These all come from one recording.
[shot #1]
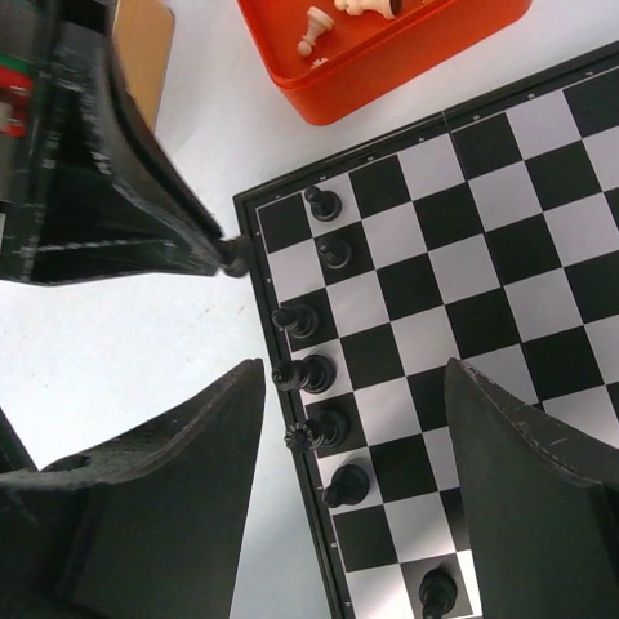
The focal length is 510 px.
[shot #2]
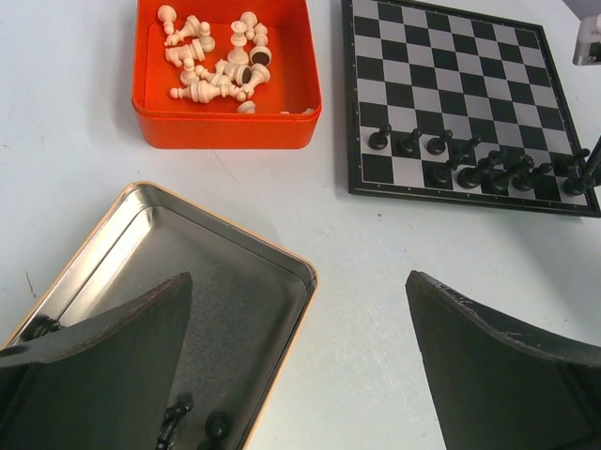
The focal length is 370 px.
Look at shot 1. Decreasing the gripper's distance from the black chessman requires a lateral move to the right.
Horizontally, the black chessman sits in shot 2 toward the right.
